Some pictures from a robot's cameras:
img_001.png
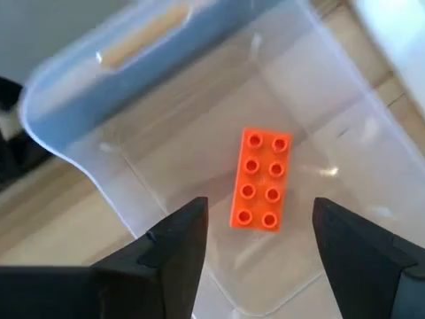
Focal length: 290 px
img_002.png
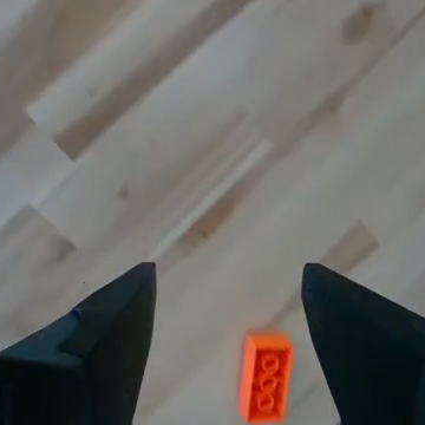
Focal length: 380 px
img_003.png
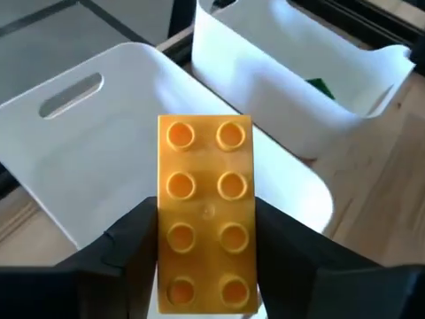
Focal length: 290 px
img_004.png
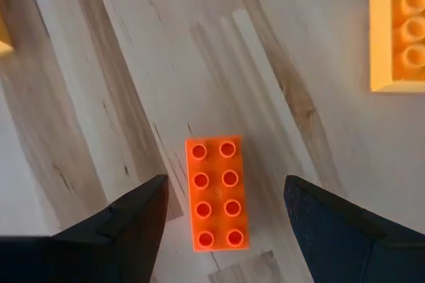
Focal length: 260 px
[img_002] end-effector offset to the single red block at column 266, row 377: 3.9 centimetres to the right / 15.9 centimetres down / 13.5 centimetres forward
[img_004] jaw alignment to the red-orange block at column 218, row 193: 0.5 centimetres to the left / 1.2 centimetres down
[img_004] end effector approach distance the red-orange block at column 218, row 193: 1.6 centimetres
